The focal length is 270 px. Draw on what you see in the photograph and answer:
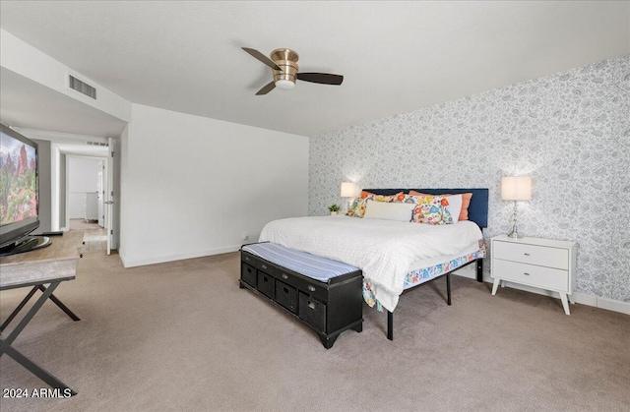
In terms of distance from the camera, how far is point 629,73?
248 centimetres

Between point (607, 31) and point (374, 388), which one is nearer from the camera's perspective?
point (374, 388)

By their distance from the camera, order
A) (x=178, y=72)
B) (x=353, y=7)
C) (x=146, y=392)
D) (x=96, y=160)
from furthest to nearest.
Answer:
(x=96, y=160), (x=178, y=72), (x=353, y=7), (x=146, y=392)

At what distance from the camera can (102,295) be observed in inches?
113

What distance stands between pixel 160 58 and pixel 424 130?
3423 millimetres

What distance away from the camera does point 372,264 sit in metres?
2.12

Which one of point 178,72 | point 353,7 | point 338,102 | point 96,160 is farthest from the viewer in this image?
point 96,160

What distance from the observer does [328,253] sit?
249 cm

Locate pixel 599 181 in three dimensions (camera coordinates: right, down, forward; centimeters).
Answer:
(278, -24, 264)

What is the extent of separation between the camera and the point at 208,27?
2096mm

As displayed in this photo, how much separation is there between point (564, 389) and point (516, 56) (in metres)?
2.67

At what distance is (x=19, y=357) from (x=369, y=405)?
1.88m

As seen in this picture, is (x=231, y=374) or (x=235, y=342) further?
(x=235, y=342)

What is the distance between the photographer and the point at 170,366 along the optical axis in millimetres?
1723

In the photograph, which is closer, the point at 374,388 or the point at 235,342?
the point at 374,388

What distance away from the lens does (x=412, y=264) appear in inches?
88.0

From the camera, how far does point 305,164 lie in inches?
238

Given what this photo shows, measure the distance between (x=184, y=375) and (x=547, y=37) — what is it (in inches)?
144

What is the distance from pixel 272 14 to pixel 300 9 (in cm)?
21

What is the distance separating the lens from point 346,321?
2072 millimetres

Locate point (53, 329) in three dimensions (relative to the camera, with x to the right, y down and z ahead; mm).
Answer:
(-2071, 983, 2143)

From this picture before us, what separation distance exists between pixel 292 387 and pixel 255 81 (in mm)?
2941

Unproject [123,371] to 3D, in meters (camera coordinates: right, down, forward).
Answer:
(-1.18, 1.02, 1.67)
